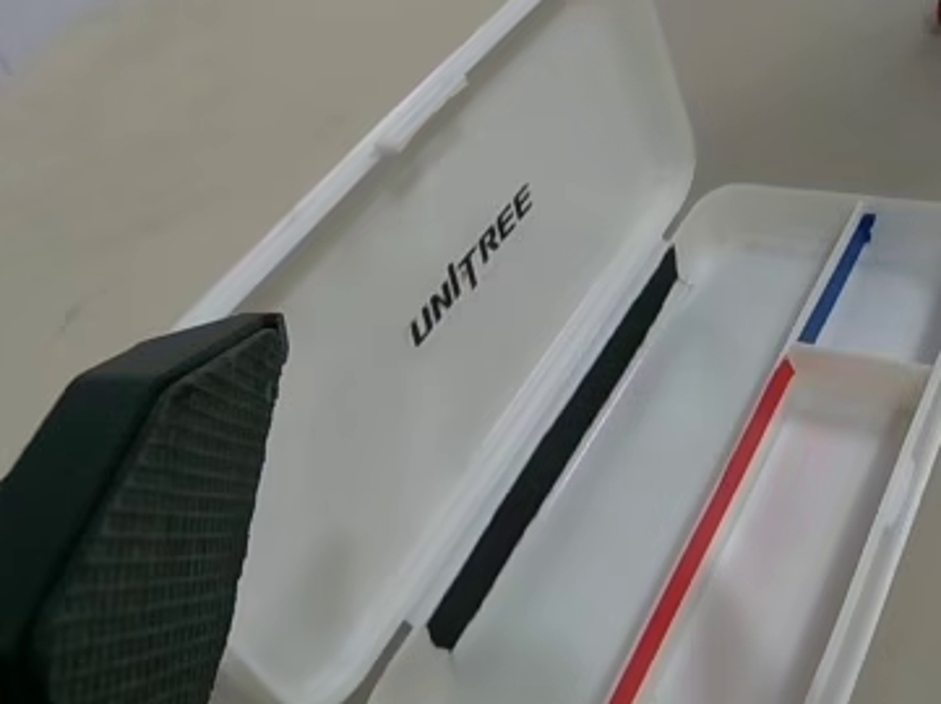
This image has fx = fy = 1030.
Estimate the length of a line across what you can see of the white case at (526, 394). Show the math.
Real size ≈ 13.7 cm
Opposite edges: (293, 215), (863, 654)
Size in pixels = √((863 − 293)² + (654 − 215)²) = 719 px
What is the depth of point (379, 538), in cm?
21.8
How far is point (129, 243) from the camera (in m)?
0.43
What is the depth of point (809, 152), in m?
0.33
